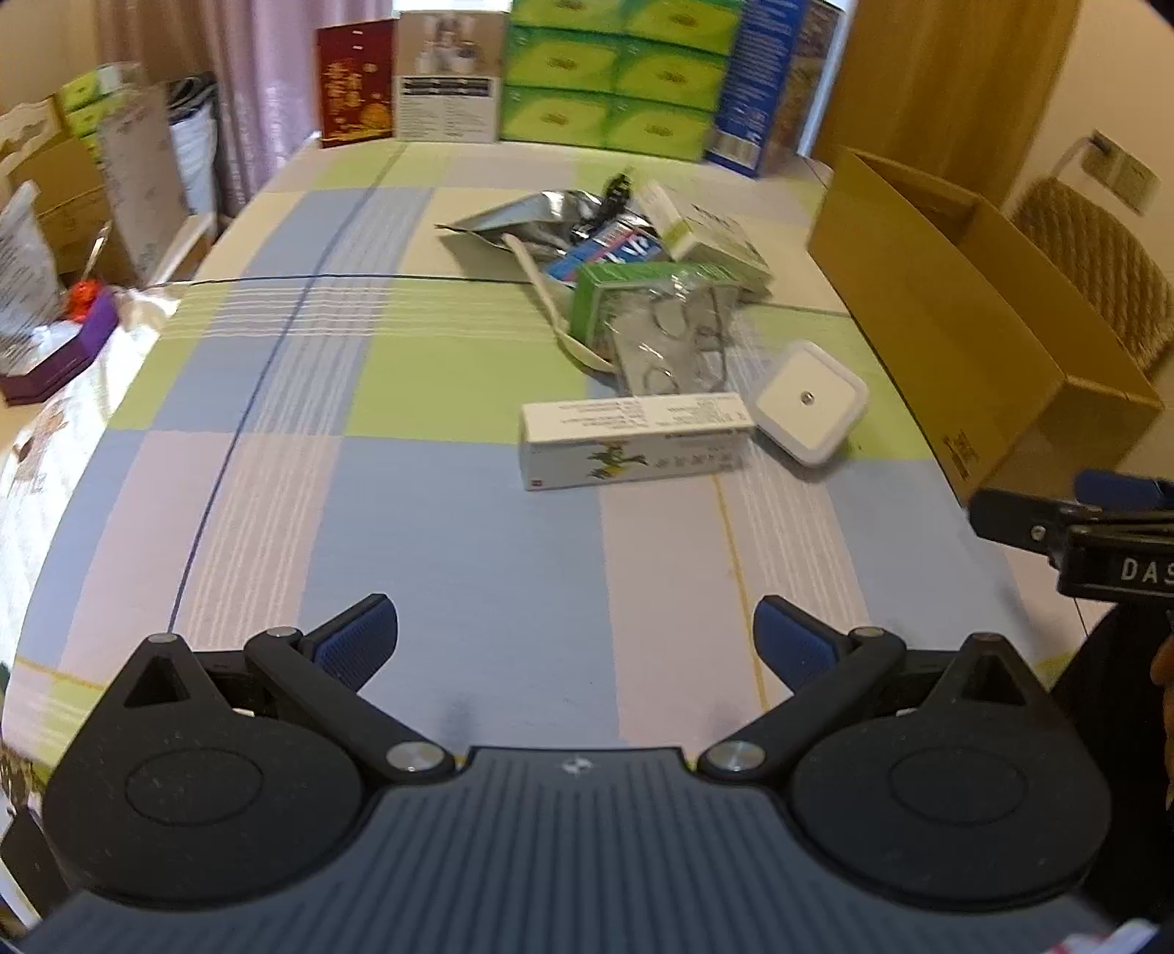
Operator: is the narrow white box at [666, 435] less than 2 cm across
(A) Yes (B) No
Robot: B
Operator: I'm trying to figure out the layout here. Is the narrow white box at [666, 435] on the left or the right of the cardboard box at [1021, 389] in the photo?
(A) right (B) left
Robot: B
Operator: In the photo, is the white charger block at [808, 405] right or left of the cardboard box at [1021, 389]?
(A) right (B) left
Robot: B
